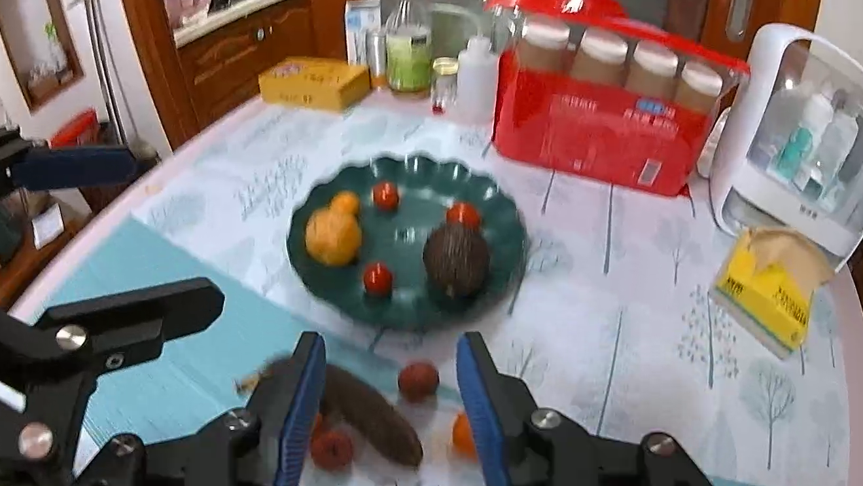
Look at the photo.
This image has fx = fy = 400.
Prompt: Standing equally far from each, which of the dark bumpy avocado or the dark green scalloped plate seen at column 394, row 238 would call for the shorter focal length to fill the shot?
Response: the dark green scalloped plate

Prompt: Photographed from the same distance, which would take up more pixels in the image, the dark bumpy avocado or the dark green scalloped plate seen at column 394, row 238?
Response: the dark green scalloped plate

